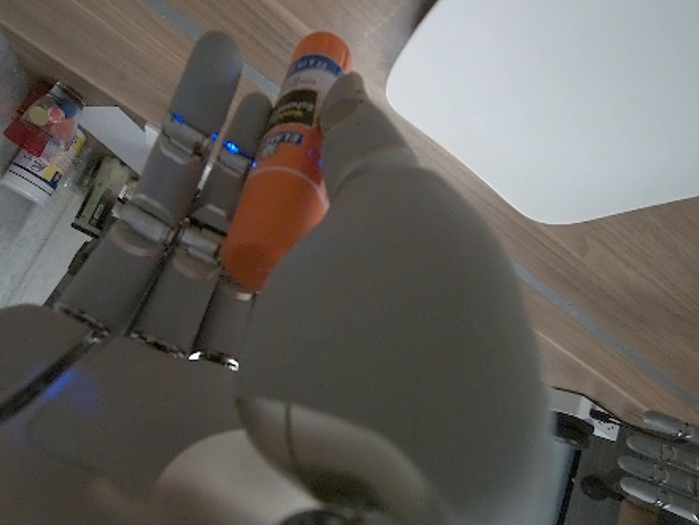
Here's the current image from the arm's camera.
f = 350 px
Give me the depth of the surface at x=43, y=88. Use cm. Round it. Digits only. 65
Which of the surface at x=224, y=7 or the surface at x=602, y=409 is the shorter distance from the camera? surface at x=224, y=7
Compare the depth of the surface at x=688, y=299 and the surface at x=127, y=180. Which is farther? surface at x=127, y=180
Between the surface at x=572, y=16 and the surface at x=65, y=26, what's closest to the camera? surface at x=572, y=16
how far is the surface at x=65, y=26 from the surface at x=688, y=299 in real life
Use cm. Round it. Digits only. 73
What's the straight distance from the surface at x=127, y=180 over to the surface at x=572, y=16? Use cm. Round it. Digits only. 110
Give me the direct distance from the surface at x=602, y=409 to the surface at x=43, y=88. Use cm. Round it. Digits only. 137
